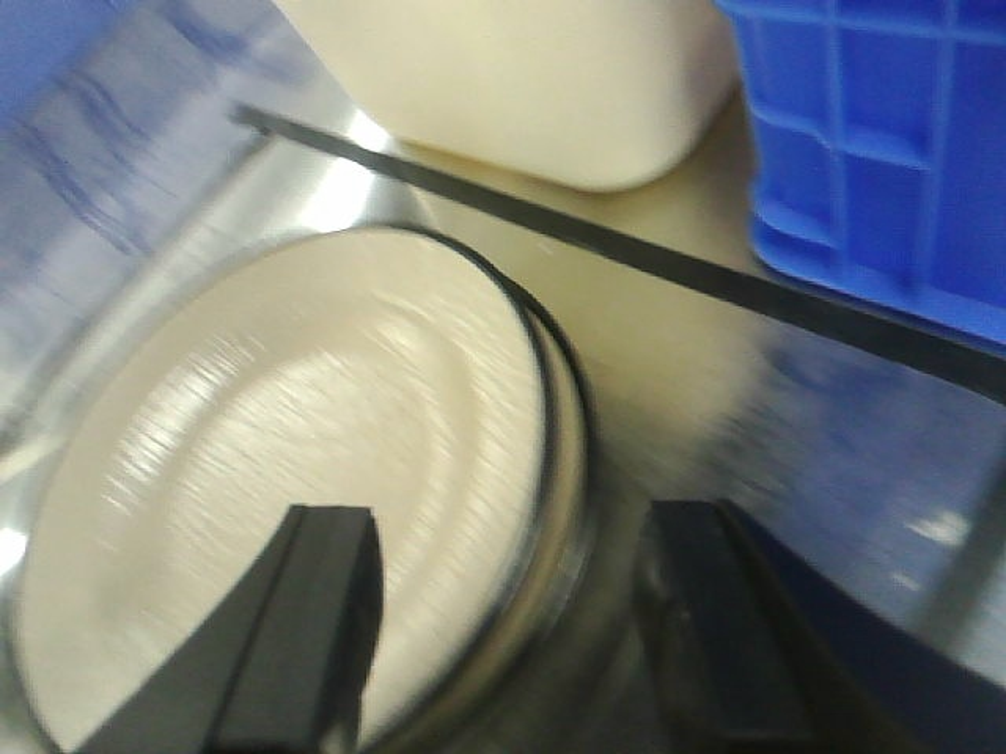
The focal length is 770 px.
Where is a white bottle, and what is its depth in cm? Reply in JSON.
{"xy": [588, 95], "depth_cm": 33.2}
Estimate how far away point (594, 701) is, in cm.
26.6
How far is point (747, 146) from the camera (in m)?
0.369
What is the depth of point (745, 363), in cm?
31.3
